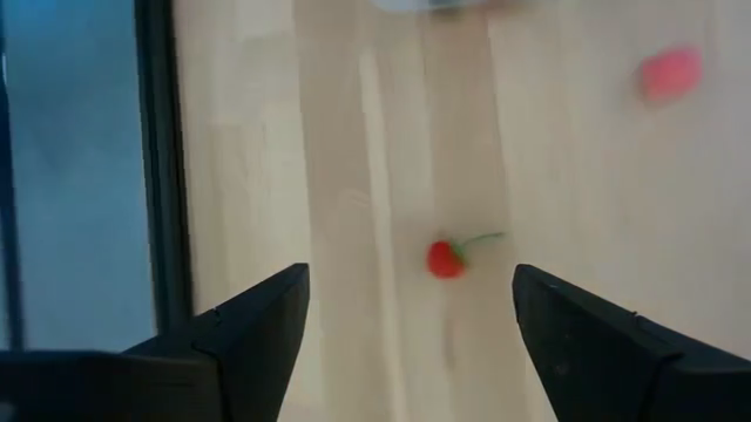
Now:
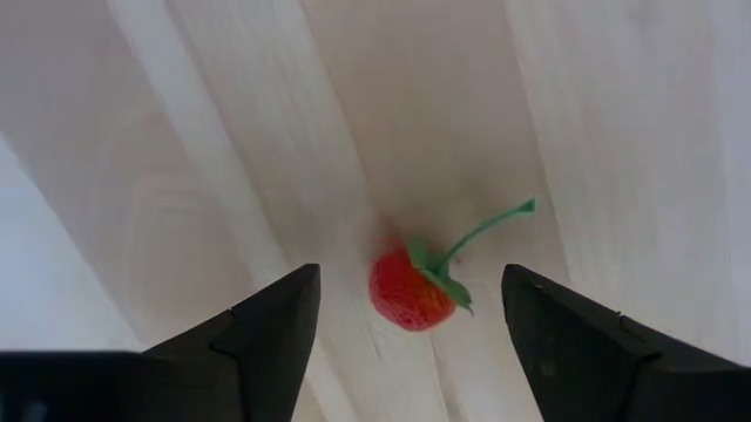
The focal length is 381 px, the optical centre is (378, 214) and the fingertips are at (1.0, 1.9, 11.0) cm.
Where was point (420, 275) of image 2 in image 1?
[453, 253]
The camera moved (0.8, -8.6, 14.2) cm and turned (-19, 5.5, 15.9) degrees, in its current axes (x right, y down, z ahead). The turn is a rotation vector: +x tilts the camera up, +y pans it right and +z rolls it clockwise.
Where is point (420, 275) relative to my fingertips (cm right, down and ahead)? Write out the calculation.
In image 1: (453, 253)
Lens distortion: small
Corrected for the turn = (453, 253) rotated by (19, -5.5, -15.9) degrees = (407, 109)
Parallax in y = 109 - 275 = -166 px
Pixels from centre = 109 - 214 = -105 px
Depth = (focal length × move down - pixels from centre × move ahead) / parallax = (381 × (-8.6) - (-105) × 14.2) / (-166) = (-3276.6 - (-1491)) / (-166) = -1785.6 / (-166) = 10.8 cm
Right of the camera = (x - centre x) × depth / focal length = (420 - 378) × 10.8 / 381 = 1.2 cm
Down from the camera = (y - centre y) × depth / focal length = (275 - 214) × 10.8 / 381 = 1.7 cm
Offset = (right, down, depth) - fingertips = (1.2, 1.7, 10.8) - (1.0, 1.9, 11.0) = (0.2, -0.2, -0.2) cm
Between the fingers? yes
